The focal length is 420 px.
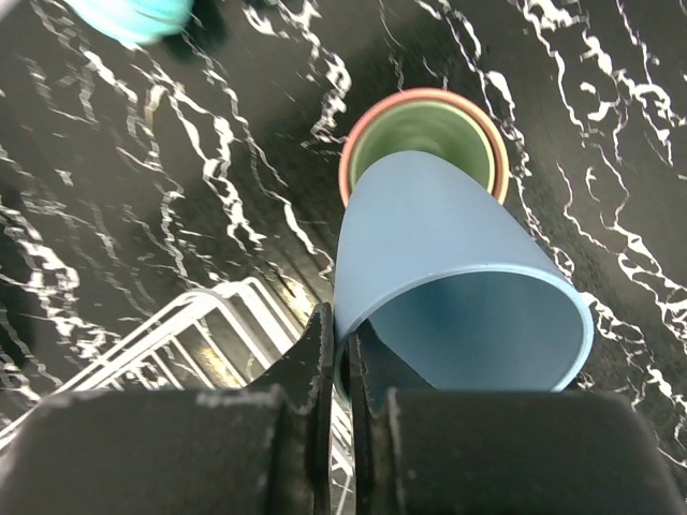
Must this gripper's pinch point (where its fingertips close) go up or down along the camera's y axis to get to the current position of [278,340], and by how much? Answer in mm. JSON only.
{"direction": "down", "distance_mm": 55}

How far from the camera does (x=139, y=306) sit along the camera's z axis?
15.98 inches

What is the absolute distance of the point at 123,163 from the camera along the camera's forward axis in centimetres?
37.1

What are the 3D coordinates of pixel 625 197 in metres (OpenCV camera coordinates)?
(0.220, -0.051, 0.330)

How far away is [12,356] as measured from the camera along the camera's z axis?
0.439 meters

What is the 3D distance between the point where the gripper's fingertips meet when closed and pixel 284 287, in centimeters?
24.0

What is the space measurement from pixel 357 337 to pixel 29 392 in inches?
19.61

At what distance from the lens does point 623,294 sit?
1.146 ft

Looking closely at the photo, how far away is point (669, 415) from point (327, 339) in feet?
1.344

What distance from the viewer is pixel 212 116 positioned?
35.2 cm

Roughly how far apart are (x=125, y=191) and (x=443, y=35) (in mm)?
301

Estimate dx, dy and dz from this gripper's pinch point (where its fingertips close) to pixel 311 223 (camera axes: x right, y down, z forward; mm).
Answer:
(-29, -53, 216)

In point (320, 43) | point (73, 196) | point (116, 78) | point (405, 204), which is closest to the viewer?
point (405, 204)

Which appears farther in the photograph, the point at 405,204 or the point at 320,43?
the point at 320,43

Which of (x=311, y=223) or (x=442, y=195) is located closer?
(x=442, y=195)

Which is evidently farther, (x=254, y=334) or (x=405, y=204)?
(x=254, y=334)

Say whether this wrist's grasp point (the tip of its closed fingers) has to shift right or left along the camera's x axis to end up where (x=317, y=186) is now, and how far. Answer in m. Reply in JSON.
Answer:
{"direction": "left", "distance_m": 0.024}

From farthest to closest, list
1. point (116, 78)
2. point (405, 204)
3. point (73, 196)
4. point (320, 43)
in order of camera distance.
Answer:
point (73, 196) → point (116, 78) → point (320, 43) → point (405, 204)

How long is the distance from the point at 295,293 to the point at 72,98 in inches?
10.19

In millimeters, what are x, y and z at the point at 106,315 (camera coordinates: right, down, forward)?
(-239, 53, 413)

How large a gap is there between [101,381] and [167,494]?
48.5 centimetres

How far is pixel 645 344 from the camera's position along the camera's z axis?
35.7 cm

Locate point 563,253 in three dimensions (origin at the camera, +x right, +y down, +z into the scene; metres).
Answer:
(0.179, -0.007, 0.347)

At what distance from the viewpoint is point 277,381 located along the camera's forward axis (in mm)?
82

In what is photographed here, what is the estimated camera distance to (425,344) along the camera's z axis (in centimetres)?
17.6

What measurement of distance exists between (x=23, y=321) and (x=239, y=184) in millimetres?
279

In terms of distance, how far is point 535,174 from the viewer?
0.334 metres
